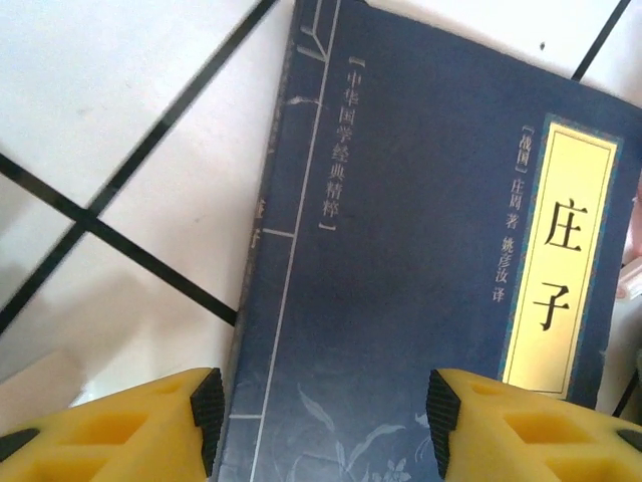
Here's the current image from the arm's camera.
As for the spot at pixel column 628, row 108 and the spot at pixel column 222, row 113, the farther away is the spot at pixel column 628, row 108.
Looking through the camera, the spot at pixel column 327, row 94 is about 10.9 centimeters away.
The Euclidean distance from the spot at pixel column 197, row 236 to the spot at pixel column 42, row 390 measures 5.4 centimeters.
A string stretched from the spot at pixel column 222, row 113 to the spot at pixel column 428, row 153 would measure 6.1 centimeters.
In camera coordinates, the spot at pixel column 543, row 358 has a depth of 13.2 centimeters.
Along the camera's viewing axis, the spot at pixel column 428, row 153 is 11.7 centimeters out.
